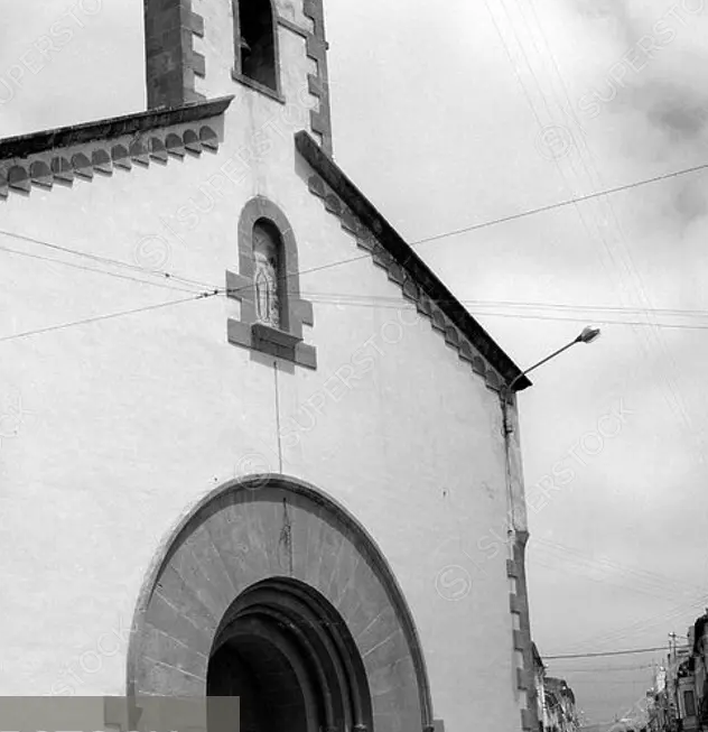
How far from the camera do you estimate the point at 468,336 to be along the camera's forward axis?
2294 centimetres

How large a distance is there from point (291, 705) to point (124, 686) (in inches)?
163

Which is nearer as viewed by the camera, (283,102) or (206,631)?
(206,631)

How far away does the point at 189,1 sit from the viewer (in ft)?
64.2

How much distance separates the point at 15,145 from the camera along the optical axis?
16108 millimetres

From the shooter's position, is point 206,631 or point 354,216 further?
point 354,216

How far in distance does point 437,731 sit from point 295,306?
616 centimetres

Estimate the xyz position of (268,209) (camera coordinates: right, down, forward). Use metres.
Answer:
(-1.17, -2.13, 19.83)

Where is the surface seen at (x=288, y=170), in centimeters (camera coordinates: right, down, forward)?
(-92, -273, 2047)

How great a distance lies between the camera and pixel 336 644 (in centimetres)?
1937

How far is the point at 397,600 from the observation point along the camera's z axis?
65.9 feet

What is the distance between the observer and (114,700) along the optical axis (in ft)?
50.9

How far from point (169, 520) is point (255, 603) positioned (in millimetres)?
2250

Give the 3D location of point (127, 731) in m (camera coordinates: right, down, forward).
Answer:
(-2.43, 3.91, 15.52)

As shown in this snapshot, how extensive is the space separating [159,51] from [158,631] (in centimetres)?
786

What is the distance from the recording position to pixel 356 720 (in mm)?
19186

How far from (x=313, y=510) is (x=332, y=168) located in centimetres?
508

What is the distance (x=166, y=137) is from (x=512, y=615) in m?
9.14

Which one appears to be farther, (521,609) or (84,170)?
(521,609)

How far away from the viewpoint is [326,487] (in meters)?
19.4

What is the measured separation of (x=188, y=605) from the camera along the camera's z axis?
1693 centimetres
